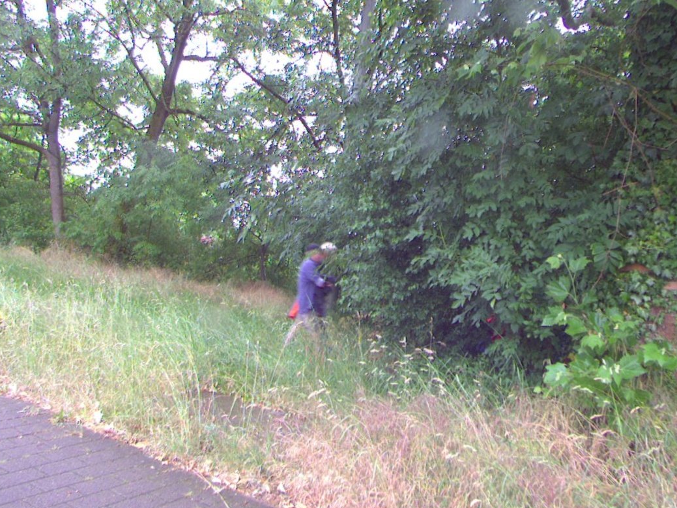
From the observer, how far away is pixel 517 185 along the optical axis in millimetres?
4361

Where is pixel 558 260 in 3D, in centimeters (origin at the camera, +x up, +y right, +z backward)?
(-4, 146, -421)

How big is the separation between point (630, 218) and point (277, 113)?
14.4 m

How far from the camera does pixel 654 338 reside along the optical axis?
13.4ft

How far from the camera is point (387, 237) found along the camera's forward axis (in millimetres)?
5411

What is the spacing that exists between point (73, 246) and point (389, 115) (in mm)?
12303

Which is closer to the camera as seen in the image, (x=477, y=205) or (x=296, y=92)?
(x=477, y=205)

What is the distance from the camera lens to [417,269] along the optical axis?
5.72m

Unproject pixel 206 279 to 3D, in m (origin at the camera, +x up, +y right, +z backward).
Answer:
(-0.64, -3.38, -16.70)

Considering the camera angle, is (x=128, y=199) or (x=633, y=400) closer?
(x=633, y=400)

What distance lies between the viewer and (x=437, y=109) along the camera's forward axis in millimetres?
4343

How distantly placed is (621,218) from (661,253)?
13.4 inches

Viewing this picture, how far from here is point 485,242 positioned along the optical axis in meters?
4.53

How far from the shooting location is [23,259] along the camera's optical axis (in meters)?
13.8

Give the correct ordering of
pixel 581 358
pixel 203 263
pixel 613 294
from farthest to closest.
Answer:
pixel 203 263
pixel 613 294
pixel 581 358

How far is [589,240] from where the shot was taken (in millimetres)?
4217

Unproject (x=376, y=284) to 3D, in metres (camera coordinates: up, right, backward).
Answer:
(-0.27, 0.35, -5.80)

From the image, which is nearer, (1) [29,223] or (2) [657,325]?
(2) [657,325]

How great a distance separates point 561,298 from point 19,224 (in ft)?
49.8

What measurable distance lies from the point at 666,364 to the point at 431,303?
2.68m

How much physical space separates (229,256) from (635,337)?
1285cm

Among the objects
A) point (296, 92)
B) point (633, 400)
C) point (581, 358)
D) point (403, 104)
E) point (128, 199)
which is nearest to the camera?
point (633, 400)

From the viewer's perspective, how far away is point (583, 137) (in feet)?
18.1
